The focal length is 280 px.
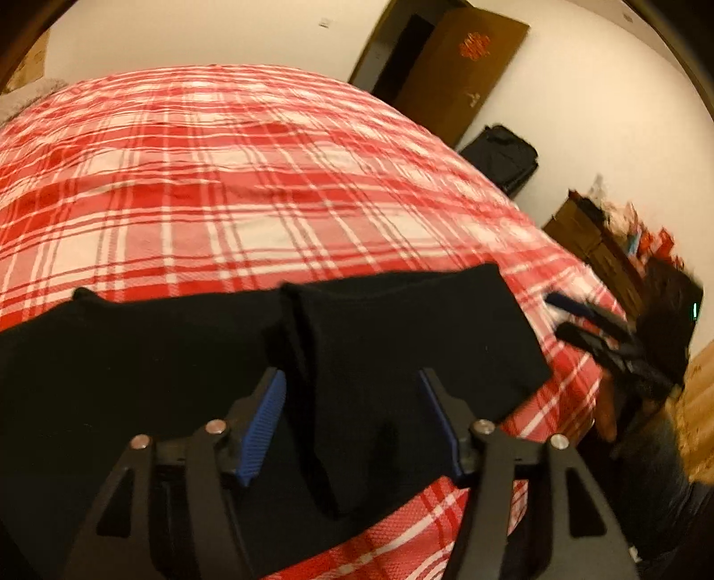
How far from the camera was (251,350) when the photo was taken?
0.452ft

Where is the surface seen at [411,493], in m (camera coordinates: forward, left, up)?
(0.133, -0.038, -0.115)

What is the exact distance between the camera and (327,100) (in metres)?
0.64

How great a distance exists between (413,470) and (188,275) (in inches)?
7.54

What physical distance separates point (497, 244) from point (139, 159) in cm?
50.6

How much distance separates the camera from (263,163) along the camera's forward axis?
0.29 metres

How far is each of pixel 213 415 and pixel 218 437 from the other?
0.05 m

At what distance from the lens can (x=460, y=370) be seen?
0.18m

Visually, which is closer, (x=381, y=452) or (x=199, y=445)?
(x=199, y=445)

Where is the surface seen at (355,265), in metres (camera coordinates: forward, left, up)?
(0.233, -0.006, 0.033)

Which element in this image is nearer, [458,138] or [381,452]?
[381,452]

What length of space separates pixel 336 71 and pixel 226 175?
7.818ft

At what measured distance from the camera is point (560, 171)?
1.46 metres

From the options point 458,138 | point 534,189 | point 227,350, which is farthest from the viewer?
point 458,138

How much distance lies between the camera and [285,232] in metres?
0.23

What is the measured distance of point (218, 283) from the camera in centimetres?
17.1

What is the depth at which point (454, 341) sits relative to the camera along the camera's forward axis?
187 mm

